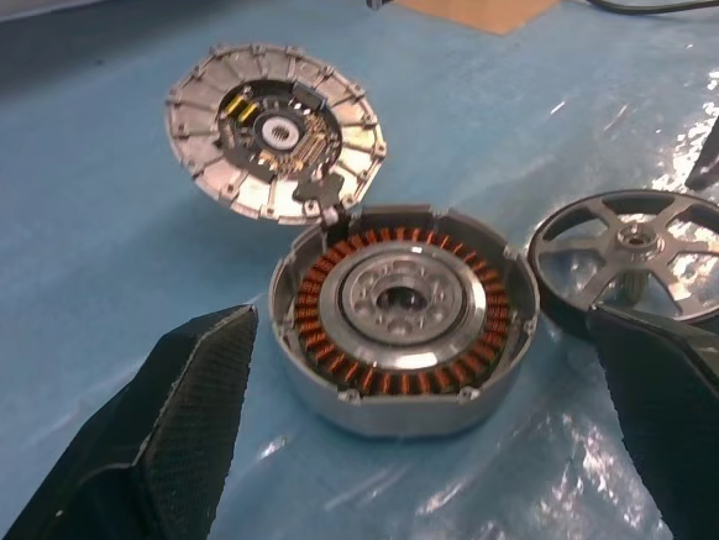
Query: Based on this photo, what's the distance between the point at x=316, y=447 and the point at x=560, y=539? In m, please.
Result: 0.082
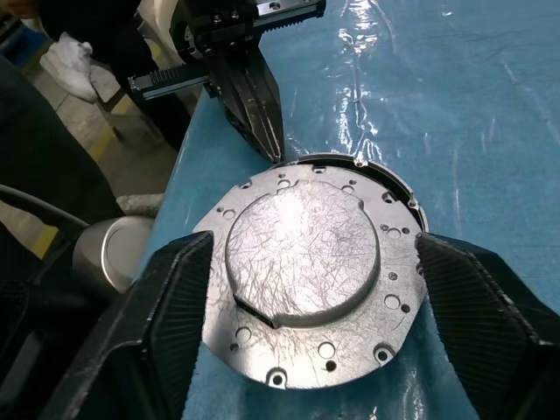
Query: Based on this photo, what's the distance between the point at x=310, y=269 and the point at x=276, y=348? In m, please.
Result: 0.027
